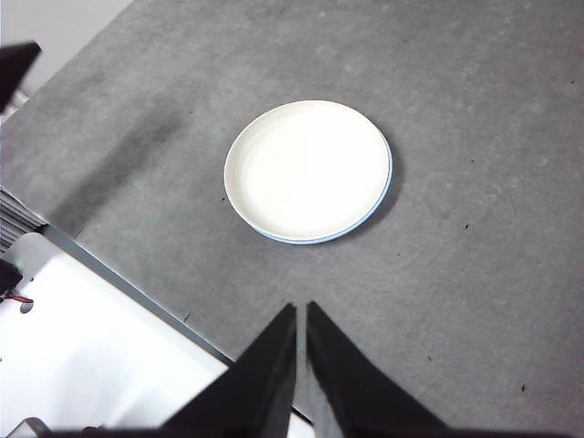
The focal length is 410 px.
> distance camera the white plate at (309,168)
It's about 519 millimeters away.
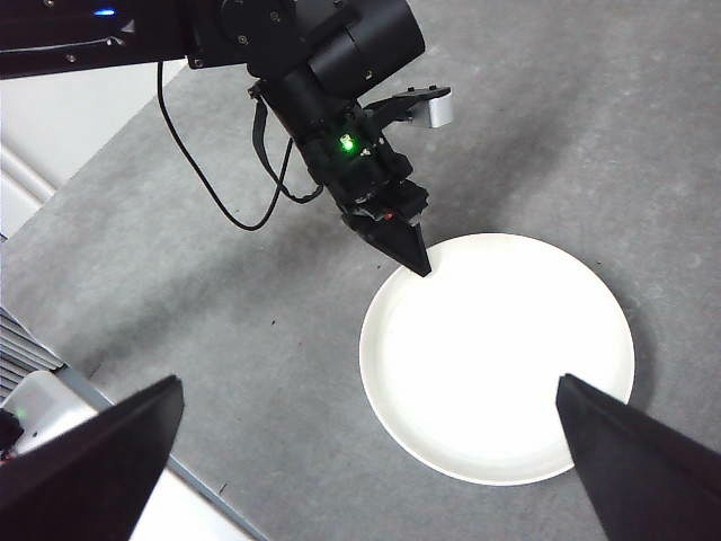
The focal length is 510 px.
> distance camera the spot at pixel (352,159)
It's about 356 millimeters away.
